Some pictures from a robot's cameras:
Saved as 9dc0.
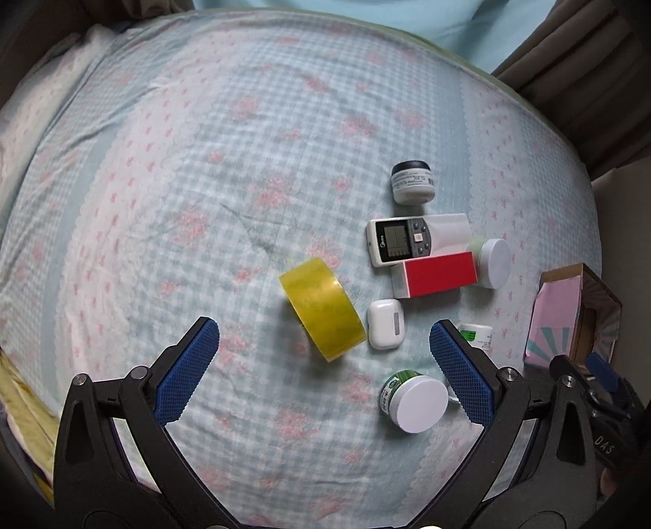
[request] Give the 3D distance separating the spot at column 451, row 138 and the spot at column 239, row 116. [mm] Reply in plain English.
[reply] ~358 mm
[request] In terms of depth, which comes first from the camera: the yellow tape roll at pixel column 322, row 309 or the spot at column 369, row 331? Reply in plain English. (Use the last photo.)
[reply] It looks like the yellow tape roll at pixel column 322, row 309 is nearer.
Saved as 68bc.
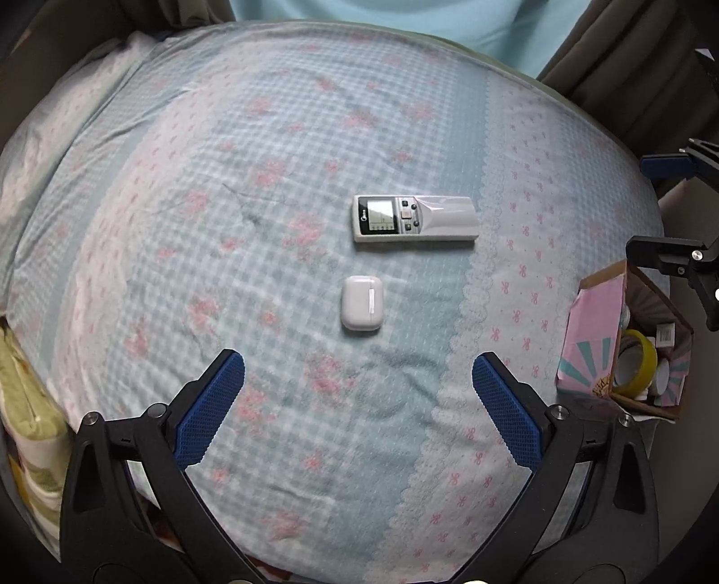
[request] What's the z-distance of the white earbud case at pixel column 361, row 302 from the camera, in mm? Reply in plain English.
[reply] The white earbud case at pixel column 361, row 302 sits about 303 mm away.
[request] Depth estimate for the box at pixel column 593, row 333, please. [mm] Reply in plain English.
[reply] The depth is 256 mm.
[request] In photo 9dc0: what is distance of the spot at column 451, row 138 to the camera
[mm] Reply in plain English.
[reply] Around 369 mm.
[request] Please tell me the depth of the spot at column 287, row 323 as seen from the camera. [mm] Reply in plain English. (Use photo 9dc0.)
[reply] Roughly 279 mm from the viewpoint.
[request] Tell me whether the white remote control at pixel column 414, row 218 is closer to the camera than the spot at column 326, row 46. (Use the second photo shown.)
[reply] yes
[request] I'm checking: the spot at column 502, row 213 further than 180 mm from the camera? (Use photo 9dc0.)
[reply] yes
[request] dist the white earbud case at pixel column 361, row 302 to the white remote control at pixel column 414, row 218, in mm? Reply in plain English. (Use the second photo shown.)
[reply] Around 123 mm, point to point.
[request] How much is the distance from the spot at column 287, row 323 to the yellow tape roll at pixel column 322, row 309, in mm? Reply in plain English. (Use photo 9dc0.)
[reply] Roughly 110 mm.
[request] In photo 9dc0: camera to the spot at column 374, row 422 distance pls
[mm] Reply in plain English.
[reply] Depth: 261 mm.
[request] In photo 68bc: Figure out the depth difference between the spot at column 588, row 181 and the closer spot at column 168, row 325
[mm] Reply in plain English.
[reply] Depth difference is 111 mm.
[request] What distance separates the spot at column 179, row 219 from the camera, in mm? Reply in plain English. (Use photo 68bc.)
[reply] The camera is 327 mm from the spot at column 179, row 219.
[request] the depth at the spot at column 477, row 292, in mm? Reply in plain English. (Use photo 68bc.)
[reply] Looks like 327 mm.
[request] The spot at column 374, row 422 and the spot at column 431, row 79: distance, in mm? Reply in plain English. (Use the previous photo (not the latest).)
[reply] Roughly 618 mm in a straight line.
